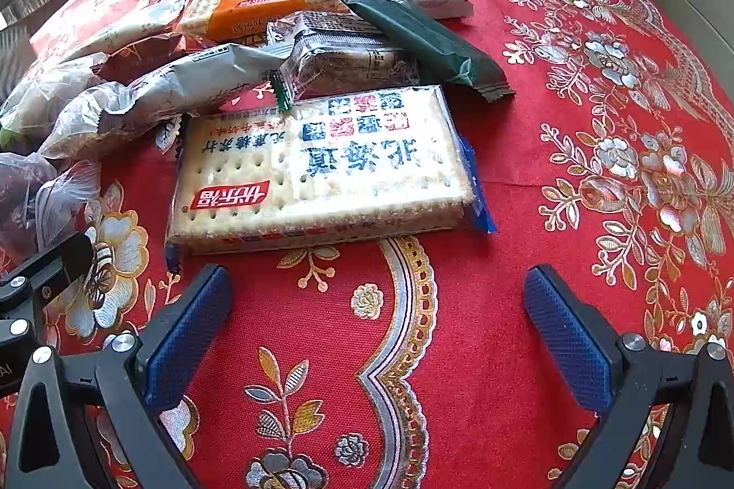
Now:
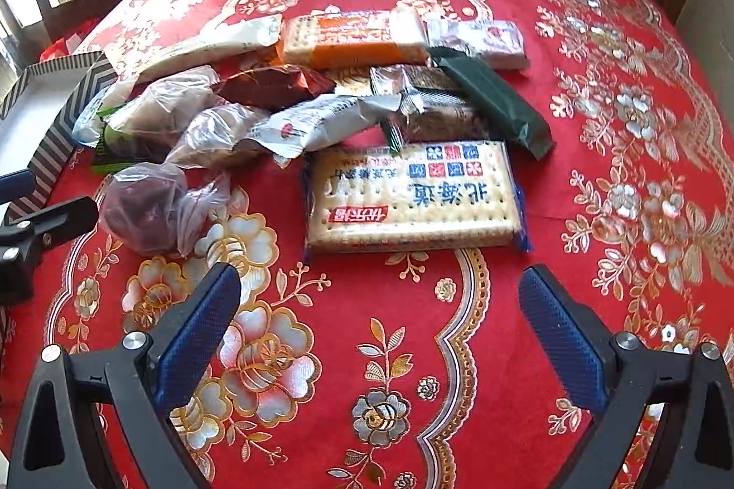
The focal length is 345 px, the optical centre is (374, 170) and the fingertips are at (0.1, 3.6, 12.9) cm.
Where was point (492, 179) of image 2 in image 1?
[425, 132]
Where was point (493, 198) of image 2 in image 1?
[427, 159]
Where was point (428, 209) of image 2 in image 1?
[327, 181]
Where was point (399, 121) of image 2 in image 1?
[290, 72]
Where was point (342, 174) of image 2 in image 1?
[215, 146]
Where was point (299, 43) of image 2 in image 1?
[196, 14]
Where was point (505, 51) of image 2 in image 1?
out of view
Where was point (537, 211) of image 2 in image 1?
[498, 176]
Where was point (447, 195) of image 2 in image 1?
[355, 160]
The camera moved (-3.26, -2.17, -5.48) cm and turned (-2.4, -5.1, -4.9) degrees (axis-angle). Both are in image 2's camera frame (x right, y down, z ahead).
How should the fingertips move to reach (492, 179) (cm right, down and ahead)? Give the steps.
Same point in image 1: (425, 132)
Lens distortion: small
Corrected for the turn = (425, 132) rotated by (2.4, 5.1, 4.9) degrees = (461, 122)
Shift in y = 122 - 179 = -57 px
Pixels from centre = 122 - 170 = -48 px
Depth = (focal length * move down - pixels from centre * move ahead) / shift = (345 * (-2.17) - (-48) * (-5.48)) / (-57) = (-748.65 - 263.04) / (-57) = -1011.69 / (-57) = 17.7 cm
Right of the camera ≈ 6.4 cm
Down from the camera ≈ 0.5 cm
Offset = (right, down, depth) - fingertips = (6.4, 0.5, 17.7) - (0.1, 3.6, 12.9) = (6.3, -3.1, 4.8) cm
Between the fingers? no
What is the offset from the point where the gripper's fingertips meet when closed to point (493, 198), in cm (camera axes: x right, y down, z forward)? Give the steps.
Same point in image 1: (427, 159)
Lens distortion: small
Corrected for the turn = (427, 159) rotated by (2.4, 5.1, 4.9) degrees = (460, 150)
Shift in y = 150 - 198 = -48 px
Pixels from centre = 150 - 170 = -20 px
Depth = (focal length * move down - pixels from centre * move ahead) / shift = (345 * (-2.17) - (-20) * (-5.48)) / (-48) = (-748.65 - 109.6) / (-48) = -858.25 / (-48) = 17.9 cm
Right of the camera ≈ 6.5 cm
Down from the camera ≈ 1.5 cm
Offset = (right, down, depth) - fingertips = (6.5, 1.5, 17.9) - (0.1, 3.6, 12.9) = (6.4, -2.1, 5.0) cm
Between the fingers? no
